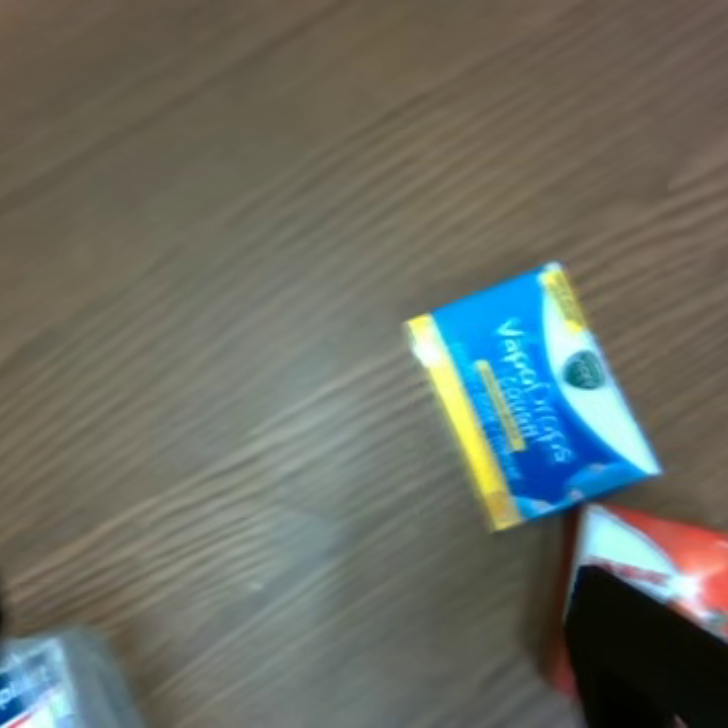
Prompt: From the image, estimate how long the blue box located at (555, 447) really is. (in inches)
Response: 4.4

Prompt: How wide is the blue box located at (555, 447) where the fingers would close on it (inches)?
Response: 3.1

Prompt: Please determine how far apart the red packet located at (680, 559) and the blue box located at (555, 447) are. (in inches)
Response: 2.8

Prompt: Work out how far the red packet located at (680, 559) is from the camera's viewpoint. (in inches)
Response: 11.6

